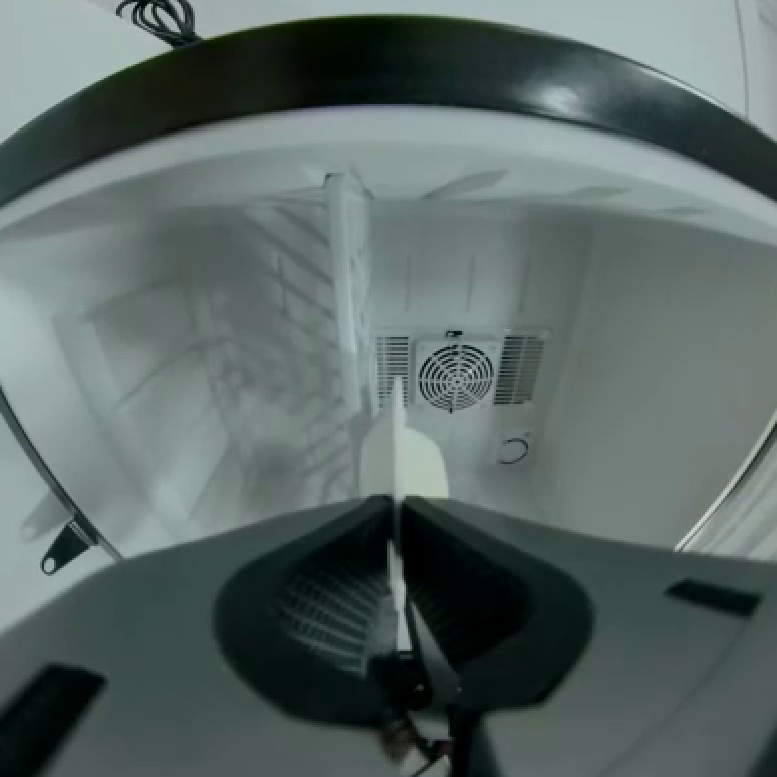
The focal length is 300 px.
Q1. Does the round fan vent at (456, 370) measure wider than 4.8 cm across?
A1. yes

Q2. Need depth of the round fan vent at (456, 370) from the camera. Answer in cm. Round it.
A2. 31 cm

